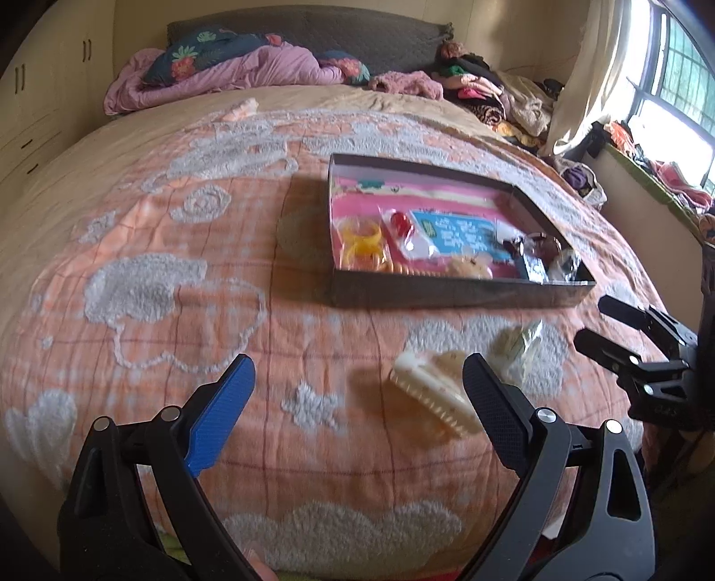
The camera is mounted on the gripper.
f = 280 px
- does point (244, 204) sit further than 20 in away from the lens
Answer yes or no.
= No
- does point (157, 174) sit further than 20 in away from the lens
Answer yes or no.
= No
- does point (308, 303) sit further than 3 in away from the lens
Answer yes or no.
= Yes
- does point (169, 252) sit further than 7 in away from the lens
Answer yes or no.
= Yes
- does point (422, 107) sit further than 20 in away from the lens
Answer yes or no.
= Yes
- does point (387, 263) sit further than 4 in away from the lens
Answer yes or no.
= Yes
